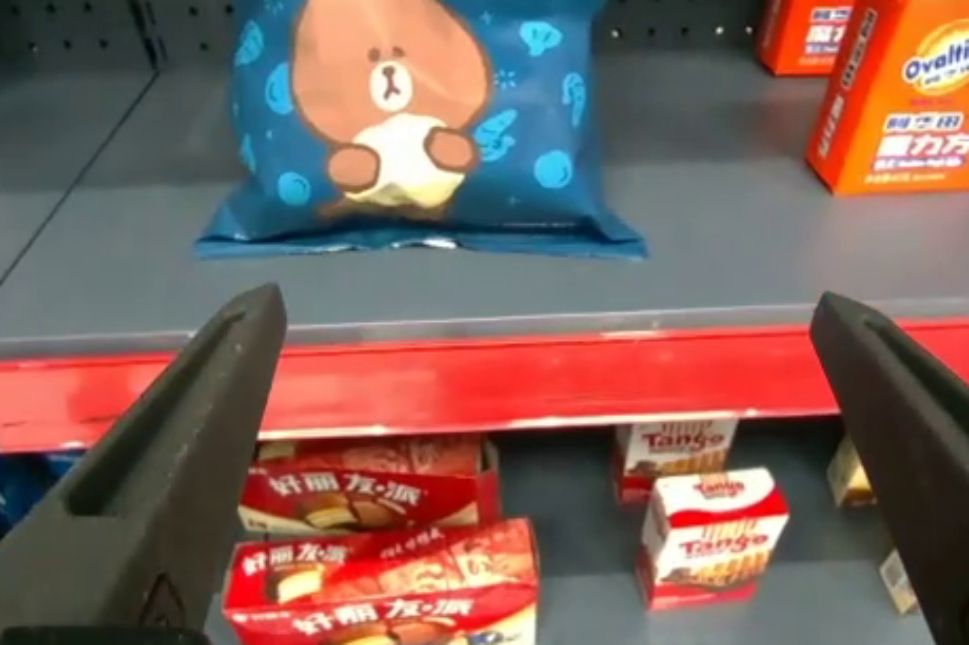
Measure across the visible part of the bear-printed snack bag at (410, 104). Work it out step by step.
Physical size: about 14.6 cm
Endpoints: (230, 104), (592, 104)
Apparent size = 592 - 230 = 362 px
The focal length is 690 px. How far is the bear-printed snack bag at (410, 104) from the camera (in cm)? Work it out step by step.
Depth = focal length * physical size / apparent size = 690 * 14.6 / 362 = 27.8 cm
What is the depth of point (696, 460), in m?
0.61
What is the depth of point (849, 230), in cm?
31.5
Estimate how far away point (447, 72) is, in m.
0.26
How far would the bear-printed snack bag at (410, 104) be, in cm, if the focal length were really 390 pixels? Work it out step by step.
Depth = focal length * physical size / apparent size = 390 * 14.6 / 362 = 15.7 cm
